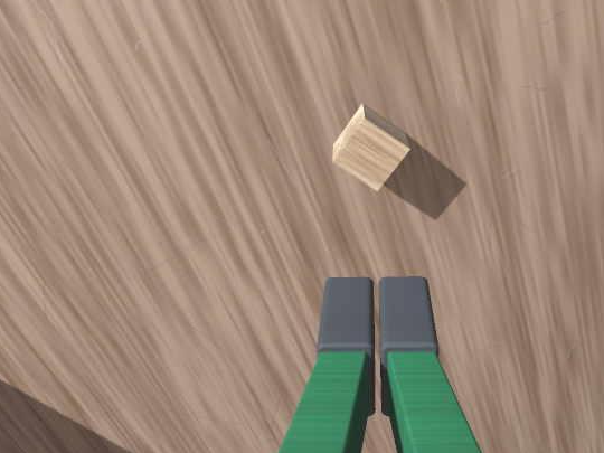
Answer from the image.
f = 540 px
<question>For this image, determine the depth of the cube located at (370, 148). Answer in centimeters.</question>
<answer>around 20.7cm</answer>
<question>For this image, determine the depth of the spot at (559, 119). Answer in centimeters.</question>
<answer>around 21.8cm</answer>
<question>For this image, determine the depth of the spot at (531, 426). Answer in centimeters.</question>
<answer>around 30.1cm</answer>
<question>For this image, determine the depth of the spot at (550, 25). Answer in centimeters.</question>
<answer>around 20.1cm</answer>
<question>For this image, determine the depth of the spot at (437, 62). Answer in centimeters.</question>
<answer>around 21.1cm</answer>
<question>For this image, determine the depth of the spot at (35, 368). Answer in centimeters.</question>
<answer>around 29.9cm</answer>
